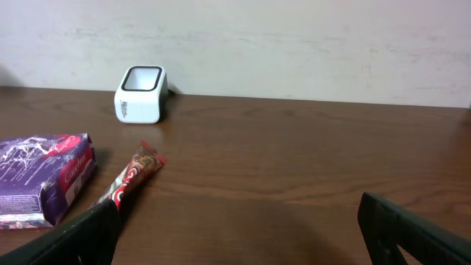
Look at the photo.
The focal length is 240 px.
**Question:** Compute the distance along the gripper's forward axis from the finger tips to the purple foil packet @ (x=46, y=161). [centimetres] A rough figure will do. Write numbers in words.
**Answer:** Seventeen centimetres.

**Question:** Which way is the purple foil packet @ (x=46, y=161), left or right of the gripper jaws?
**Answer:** Left.

